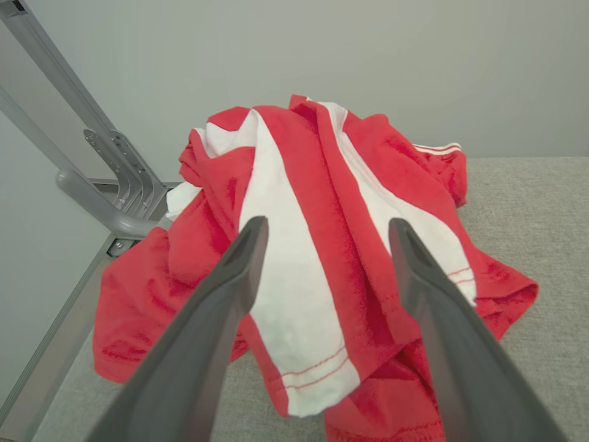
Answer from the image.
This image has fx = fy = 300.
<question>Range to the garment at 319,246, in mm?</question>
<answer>145 mm from the camera.</answer>
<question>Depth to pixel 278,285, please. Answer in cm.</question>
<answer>14 cm, roughly.</answer>
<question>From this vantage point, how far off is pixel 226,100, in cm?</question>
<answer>Roughly 55 cm from the viewpoint.</answer>
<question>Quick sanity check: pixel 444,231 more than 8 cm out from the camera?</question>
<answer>Yes</answer>
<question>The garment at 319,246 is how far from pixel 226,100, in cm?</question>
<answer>The distance is about 48 cm.</answer>
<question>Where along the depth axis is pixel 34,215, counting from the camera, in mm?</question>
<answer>The depth is 534 mm.</answer>
